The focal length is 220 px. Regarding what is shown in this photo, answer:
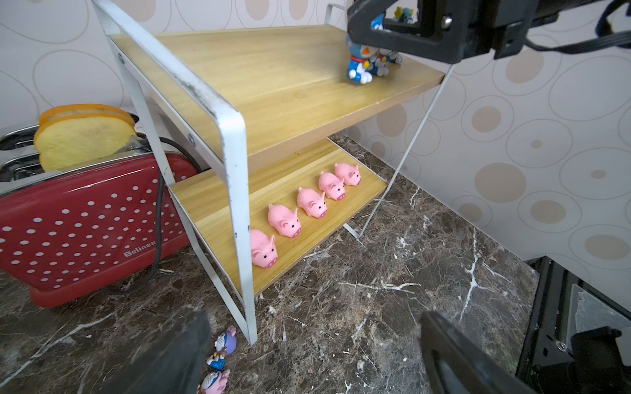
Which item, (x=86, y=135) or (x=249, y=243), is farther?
(x=86, y=135)

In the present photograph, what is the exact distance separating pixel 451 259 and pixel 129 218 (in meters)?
0.62

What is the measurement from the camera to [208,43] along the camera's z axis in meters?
0.21

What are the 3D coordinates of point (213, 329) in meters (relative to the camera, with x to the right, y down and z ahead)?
(-0.159, 0.198, 0.351)

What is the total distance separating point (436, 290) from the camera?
0.45m

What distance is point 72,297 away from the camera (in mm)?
333

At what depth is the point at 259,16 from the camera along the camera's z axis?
484 mm

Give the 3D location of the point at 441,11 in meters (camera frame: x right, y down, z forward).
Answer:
(0.084, -0.112, 0.143)

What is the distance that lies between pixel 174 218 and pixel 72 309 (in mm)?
190

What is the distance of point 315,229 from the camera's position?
30.7cm

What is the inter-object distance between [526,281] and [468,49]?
586mm

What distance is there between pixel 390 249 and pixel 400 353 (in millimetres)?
190

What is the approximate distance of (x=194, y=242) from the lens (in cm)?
41.9

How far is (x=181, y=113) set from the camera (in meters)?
0.13

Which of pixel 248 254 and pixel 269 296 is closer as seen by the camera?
pixel 248 254

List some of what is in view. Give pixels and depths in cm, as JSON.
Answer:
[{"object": "blue figurine", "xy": [356, 64], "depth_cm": 18.7}, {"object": "red polka-dot toaster", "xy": [85, 221], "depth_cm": 28.5}]

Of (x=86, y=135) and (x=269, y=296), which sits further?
(x=269, y=296)

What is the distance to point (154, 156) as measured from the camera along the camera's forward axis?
11.02 inches
